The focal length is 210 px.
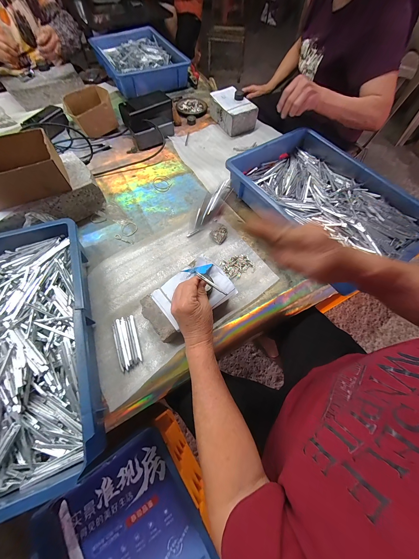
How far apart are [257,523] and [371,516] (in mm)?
96

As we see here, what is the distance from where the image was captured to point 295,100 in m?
0.51

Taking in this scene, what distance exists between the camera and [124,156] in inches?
24.20

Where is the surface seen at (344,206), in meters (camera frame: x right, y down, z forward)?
(0.316, -0.172, 0.480)

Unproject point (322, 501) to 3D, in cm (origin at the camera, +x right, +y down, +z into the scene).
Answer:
(9.2, 18.1, 16.6)

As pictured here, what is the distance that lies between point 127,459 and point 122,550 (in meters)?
0.15

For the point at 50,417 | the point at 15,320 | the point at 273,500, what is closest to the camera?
the point at 273,500

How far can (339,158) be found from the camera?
0.53 metres

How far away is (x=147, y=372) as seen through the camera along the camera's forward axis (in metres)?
0.35

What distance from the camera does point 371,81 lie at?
1.762 ft

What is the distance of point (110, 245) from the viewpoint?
0.48 meters

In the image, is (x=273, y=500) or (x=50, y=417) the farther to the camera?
(x=50, y=417)

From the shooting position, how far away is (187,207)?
541 mm

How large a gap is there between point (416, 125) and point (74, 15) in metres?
2.39

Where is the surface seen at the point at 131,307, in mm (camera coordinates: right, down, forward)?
(-155, 56, 407)

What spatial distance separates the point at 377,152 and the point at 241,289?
5.209 ft

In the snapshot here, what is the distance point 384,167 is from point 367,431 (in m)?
1.71

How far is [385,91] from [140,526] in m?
1.20

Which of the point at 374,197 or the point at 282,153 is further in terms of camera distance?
the point at 282,153

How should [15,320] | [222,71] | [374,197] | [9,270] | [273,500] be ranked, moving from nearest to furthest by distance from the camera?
1. [273,500]
2. [15,320]
3. [9,270]
4. [374,197]
5. [222,71]

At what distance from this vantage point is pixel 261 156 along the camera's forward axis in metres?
0.55

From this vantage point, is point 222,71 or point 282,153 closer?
point 282,153

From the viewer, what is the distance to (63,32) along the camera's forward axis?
75.0 cm
